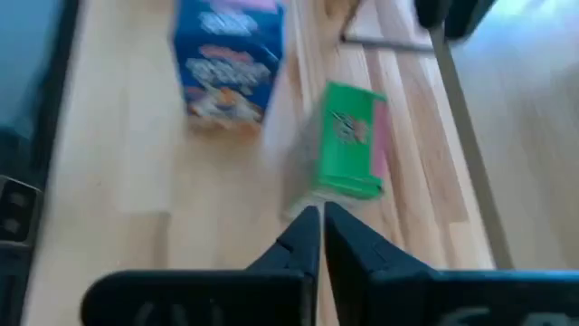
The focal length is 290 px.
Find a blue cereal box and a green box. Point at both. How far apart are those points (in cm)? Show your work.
Blue cereal box: at (228, 40), depth ≈ 18.4 cm
Green box: at (336, 159), depth ≈ 17.2 cm
Offset in the image plane ≈ 10.0 cm
Depth offset = 18.4 − 17.2 = 1.2 cm
Distance = √(offset in the image plane² + depth offset²) = √(10.0² + 1.2²) = 10.1 cm
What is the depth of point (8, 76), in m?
0.26
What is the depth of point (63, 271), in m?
0.22
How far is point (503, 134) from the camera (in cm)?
17.4
